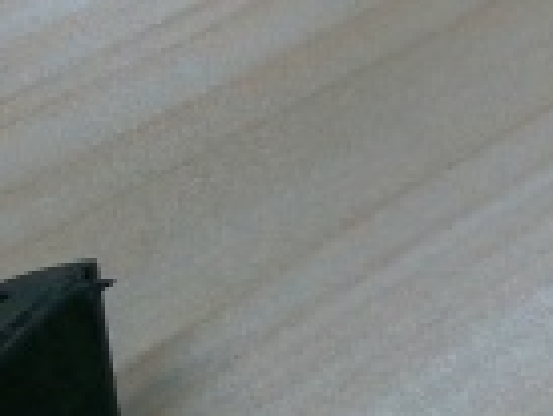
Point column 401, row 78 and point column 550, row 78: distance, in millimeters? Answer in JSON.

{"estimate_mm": 21}

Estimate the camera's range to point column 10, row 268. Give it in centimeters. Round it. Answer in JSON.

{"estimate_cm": 12}

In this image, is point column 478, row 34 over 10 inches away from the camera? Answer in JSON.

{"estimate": false}

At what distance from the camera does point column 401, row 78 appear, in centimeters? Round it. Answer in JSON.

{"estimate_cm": 12}

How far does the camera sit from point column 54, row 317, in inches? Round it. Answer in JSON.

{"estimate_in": 3}

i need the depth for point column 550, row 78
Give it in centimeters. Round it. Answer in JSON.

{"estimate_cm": 12}

